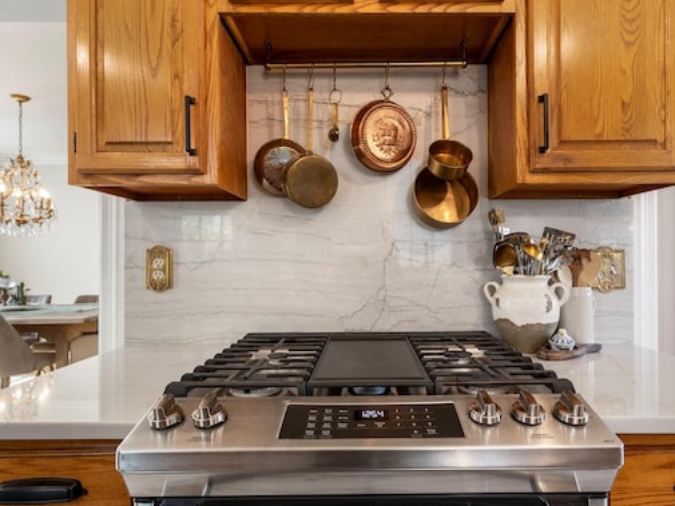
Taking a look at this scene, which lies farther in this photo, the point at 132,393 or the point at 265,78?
the point at 265,78

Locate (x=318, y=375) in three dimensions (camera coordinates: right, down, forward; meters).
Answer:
(-0.04, 0.25, 1.04)

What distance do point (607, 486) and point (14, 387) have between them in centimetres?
121

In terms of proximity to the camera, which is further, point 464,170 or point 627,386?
point 464,170

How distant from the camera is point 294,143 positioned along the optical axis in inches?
64.6

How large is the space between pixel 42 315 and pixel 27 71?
183 cm

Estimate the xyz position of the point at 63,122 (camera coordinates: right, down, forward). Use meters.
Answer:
(-2.65, -1.27, 5.22)

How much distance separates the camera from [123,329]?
1695 mm

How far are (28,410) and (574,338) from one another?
136 centimetres

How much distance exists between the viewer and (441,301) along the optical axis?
1632 mm

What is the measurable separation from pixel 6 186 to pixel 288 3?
4.77 m

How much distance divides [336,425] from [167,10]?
110 cm

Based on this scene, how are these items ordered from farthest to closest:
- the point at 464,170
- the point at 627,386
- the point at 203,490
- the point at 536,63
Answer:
the point at 464,170
the point at 536,63
the point at 627,386
the point at 203,490

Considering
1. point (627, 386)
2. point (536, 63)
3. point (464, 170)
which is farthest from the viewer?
point (464, 170)

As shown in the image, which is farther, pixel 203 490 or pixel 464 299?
pixel 464 299

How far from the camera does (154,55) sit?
1335 millimetres

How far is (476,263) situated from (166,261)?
98 cm

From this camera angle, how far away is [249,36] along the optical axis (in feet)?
4.90

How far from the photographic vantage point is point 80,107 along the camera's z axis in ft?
4.44

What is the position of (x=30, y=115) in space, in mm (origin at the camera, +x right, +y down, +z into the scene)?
(-2802, -1259, 4931)

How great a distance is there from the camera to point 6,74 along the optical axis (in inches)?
152

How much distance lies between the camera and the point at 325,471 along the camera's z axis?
0.78 m

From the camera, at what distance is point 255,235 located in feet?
5.47
